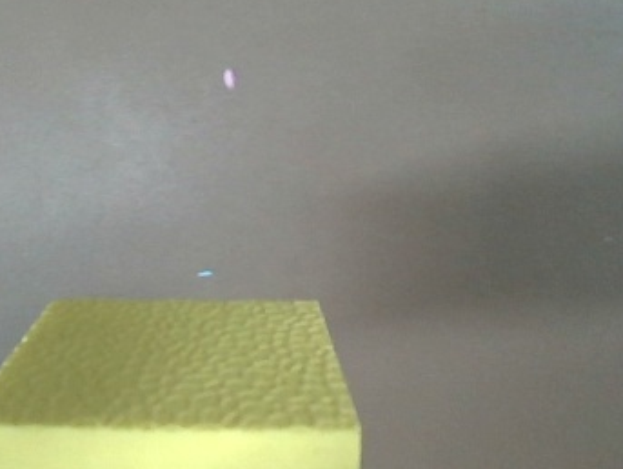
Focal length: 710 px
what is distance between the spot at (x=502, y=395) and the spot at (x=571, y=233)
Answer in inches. I'd say 3.1 inches.
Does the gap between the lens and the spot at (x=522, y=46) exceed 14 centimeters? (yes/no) Yes.
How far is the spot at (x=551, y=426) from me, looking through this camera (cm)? The camera is 33.4 centimeters from the spot at (x=551, y=426).
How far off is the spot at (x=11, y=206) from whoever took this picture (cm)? It's about 33.6 centimeters away.
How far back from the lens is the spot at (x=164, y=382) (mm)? 116 millimeters, roughly.
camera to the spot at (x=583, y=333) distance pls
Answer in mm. I'd estimate 325 millimeters.
